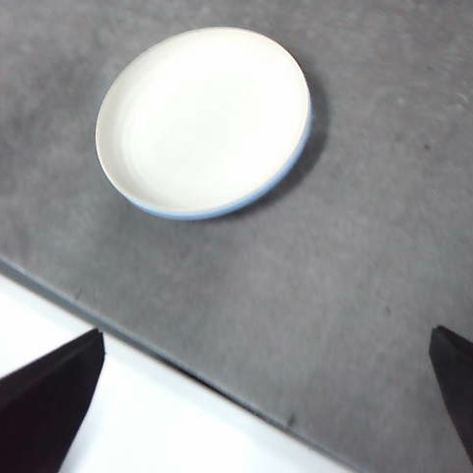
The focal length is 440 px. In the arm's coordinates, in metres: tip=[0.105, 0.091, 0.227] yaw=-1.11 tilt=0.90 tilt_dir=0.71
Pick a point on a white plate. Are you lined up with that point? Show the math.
White plate: at (203, 122)
Where the gripper would land if lowered vertically: (356, 421)
Gap right in the picture ≈ -0.122 m
Gap up in the picture ≈ 0.269 m
Picture right, in the arm's axes = (cos(yaw), sin(yaw)) = (cos(-1.11), sin(-1.11)) = (0.445, -0.896)
Picture up, in the arm's axes = (-sin(yaw), cos(yaw)) = (0.896, 0.445)
Move = gap right × picture right + gap up × picture up = -0.122 × (0.445, -0.896) + 0.269 × (0.896, 0.445) = (0.187, 0.229) m
New position = tip + move = (0.105, 0.091) + (0.187, 0.229) = (0.292, 0.320) m
Length of the move = √(0.187² + 0.229²) = 0.296 m
Lined up (within 0.02 m)? 0.296 ≥ 0.02, so no
